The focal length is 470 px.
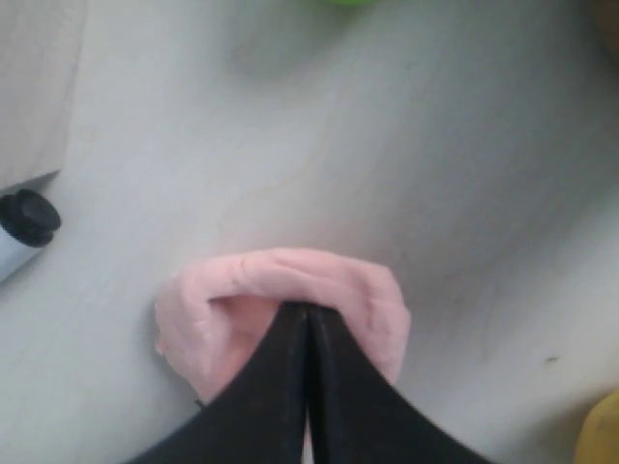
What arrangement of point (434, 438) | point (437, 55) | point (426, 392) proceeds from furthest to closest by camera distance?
point (426, 392) → point (437, 55) → point (434, 438)

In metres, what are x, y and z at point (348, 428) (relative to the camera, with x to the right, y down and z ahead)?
(0.006, 0.030, 0.066)

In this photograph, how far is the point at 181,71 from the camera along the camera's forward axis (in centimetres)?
12.1

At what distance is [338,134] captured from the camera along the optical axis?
0.13 metres

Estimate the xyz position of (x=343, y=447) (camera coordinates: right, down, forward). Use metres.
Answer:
(0.005, 0.030, 0.061)

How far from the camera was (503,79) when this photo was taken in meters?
0.13

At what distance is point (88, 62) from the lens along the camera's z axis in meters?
0.12

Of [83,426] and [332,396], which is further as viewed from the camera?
[83,426]

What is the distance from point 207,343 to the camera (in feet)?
0.40

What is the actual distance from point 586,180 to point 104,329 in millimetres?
140

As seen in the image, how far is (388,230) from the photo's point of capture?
0.13m

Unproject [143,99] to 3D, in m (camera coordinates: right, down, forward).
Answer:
(-0.042, -0.028, 0.122)

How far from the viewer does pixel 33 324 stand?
133 mm

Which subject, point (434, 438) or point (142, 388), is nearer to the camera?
point (434, 438)

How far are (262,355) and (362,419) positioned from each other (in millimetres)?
25

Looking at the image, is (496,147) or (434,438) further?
(496,147)

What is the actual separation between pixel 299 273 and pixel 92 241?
0.06m

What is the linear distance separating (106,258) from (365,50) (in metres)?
0.09

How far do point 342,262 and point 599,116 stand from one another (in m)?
0.08

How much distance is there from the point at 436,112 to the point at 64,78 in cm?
9.3

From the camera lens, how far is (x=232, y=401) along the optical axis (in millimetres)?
73

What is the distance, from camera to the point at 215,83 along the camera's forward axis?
12.2 centimetres

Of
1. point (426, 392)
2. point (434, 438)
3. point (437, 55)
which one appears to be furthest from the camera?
point (426, 392)
